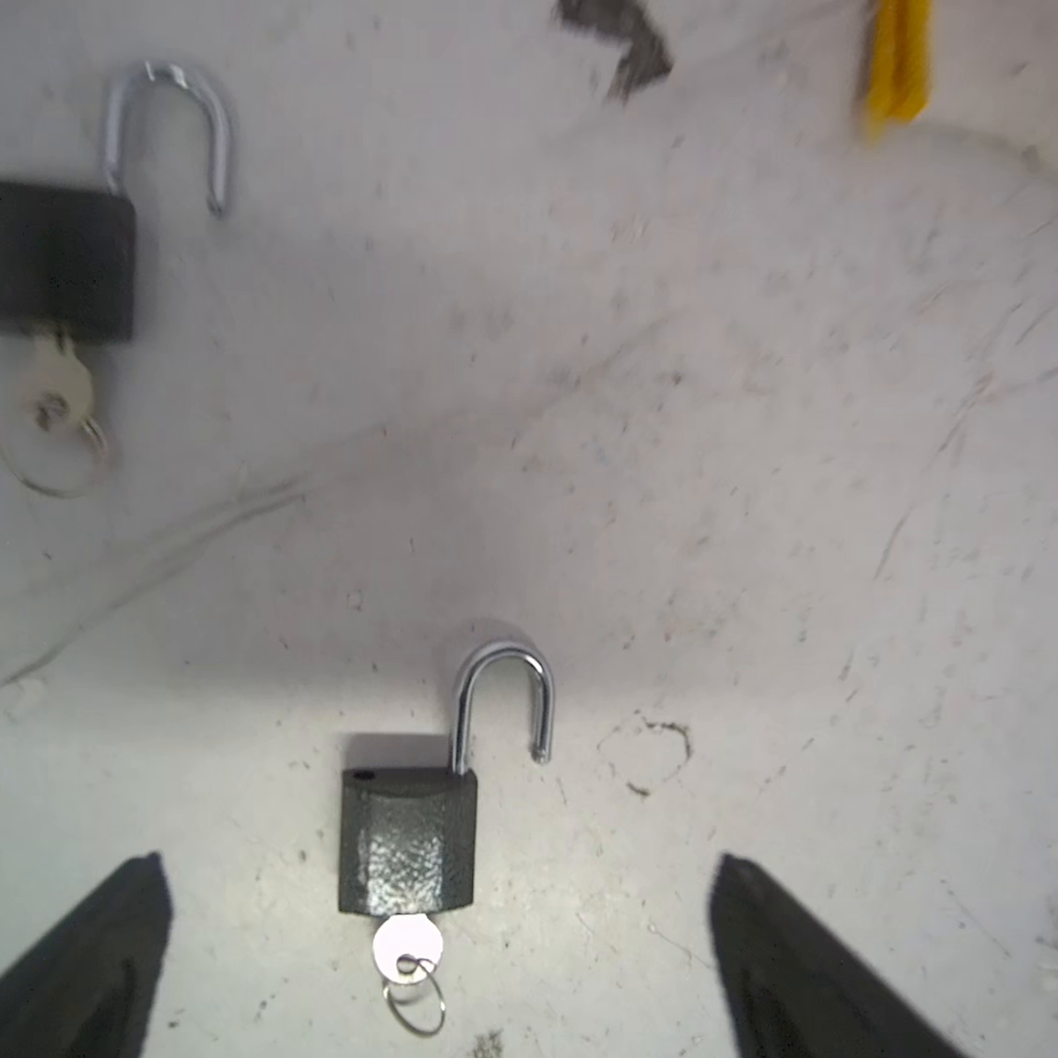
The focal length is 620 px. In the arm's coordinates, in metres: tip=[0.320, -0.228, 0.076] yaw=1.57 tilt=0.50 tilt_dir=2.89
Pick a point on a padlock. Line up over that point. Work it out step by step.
Padlock: pixel (408, 812)
Going straight down, the gripper lands at: (409, 778)
Gap right in the picture: about 0.000 m
Gap up in the picture: about -0.007 m
Picture right, in the arm's axes = (cos(yaw), sin(yaw)) = (cos(1.57), sin(1.57)) = (0.001, 1.000)
Picture up, in the arm's axes = (-sin(yaw), cos(yaw)) = (-1.000, 0.001)
Move = gap right * picture right + gap up * picture up = 0.000 * (0.001, 1.000) + (-0.007) * (-1.000, 0.001) = (0.007, 0.000) m
New position = tip + move = (0.320, -0.228) + (0.007, 0.000) = (0.327, -0.228) m
Length of the move = sqrt(0.007^2 + 0.000^2) = 0.007 m
Lined up already (within 0.02 m)? 0.007 < 0.02, so yes
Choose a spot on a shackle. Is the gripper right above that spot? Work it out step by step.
Shackle: pixel (500, 651)
Going straight down, the gripper lands at: (409, 778)
Gap right in the picture: about 0.023 m
Gap up in the picture: about 0.027 m
Picture right, in the arm's axes = (cos(yaw), sin(yaw)) = (cos(1.57), sin(1.57)) = (0.001, 1.000)
Picture up, in the arm's axes = (-sin(yaw), cos(yaw)) = (-1.000, 0.001)
Move = gap right * picture right + gap up * picture up = 0.023 * (0.001, 1.000) + 0.027 * (-1.000, 0.001) = (-0.027, 0.023) m
New position = tip + move = (0.320, -0.228) + (-0.027, 0.023) = (0.293, -0.205) m
Length of the move = sqrt((-0.027)^2 + 0.023^2) = 0.035 m
Lined up (within 0.02 m)? 0.035 >= 0.02, so no
